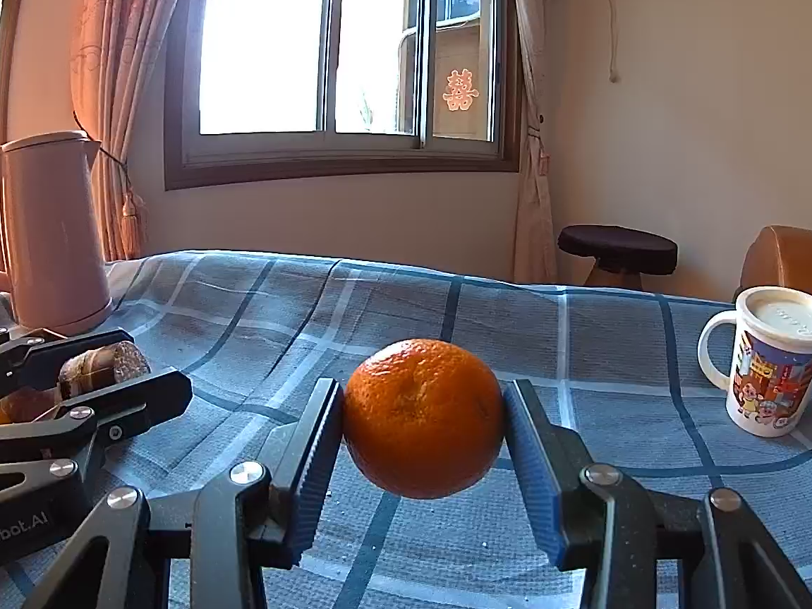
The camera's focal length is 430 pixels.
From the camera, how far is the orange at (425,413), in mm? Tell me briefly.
Somewhere near 104 millimetres.

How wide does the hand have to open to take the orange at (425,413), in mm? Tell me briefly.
It's about 42 millimetres across.

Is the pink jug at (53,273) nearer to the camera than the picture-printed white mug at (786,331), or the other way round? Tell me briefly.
The picture-printed white mug is the nearer one.

